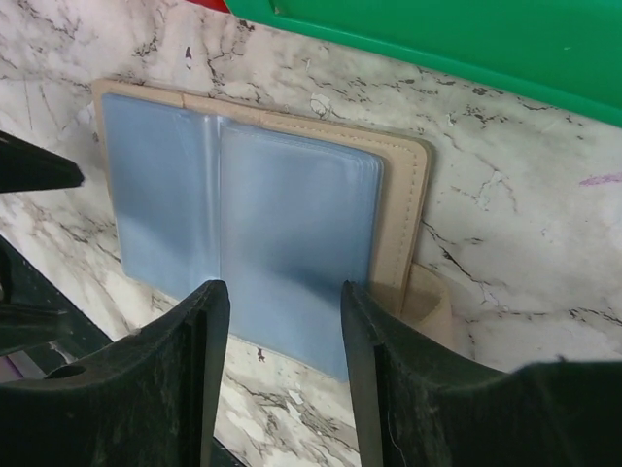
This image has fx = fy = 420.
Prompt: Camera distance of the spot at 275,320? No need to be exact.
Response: About 176 mm

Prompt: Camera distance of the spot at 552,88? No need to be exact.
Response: About 76 mm

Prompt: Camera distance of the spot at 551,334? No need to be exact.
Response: About 125 mm

